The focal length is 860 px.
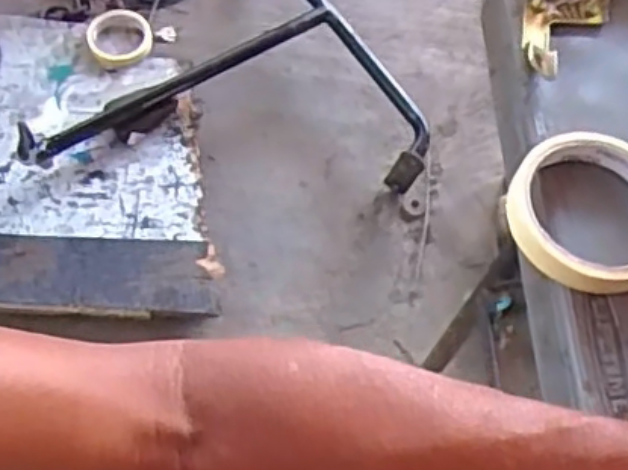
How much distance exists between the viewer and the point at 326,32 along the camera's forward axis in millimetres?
1356

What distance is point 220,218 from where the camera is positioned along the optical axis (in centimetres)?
118.4

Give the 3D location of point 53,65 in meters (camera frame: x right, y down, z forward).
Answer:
(-0.366, -0.238, 1.186)

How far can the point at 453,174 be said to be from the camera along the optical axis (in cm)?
124.2

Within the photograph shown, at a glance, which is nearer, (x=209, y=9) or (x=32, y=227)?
(x=32, y=227)

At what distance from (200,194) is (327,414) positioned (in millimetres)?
829

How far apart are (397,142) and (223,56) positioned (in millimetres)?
288

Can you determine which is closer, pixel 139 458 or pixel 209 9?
pixel 139 458

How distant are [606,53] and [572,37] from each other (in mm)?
23

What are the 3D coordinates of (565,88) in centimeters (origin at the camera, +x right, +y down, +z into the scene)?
(15.1, -8.9, 52.1)

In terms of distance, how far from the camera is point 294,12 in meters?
1.300

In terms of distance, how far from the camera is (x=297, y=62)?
1317 mm

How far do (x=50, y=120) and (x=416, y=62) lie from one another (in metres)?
0.559

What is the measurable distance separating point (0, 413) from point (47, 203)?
0.858 meters

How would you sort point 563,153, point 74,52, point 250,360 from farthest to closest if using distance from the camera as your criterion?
point 74,52, point 563,153, point 250,360

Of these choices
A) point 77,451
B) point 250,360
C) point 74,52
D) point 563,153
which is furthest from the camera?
point 74,52

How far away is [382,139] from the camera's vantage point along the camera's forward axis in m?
1.267

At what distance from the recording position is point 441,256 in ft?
3.863

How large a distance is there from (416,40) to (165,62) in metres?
0.402

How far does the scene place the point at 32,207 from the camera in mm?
1088

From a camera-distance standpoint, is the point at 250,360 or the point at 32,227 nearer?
the point at 250,360

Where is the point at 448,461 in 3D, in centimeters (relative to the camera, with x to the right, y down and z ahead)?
(4.9, 8.3, 32.2)

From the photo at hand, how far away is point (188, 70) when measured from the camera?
1195 millimetres
